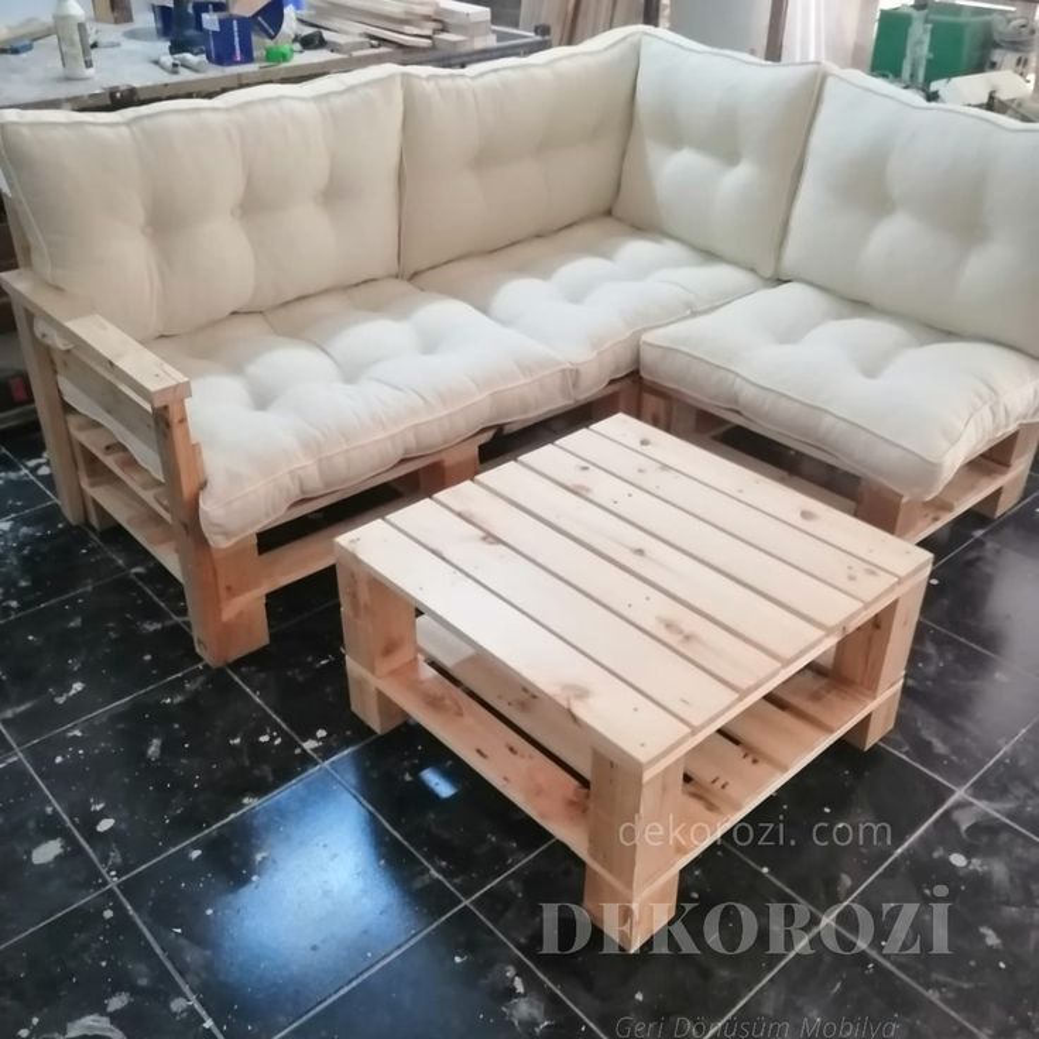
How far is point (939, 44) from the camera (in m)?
2.844
